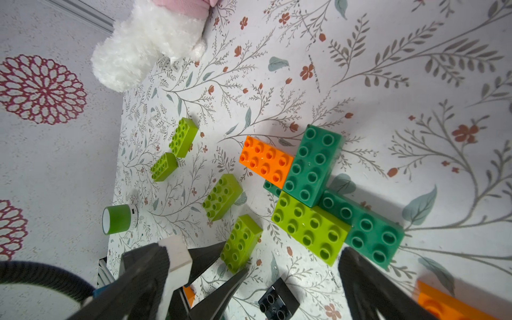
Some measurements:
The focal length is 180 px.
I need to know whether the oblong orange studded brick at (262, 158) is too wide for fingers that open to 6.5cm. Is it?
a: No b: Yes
a: No
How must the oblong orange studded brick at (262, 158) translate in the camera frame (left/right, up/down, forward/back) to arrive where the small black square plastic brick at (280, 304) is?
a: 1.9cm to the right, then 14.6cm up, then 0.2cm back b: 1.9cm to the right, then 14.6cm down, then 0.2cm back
b: 1.9cm to the right, then 14.6cm down, then 0.2cm back
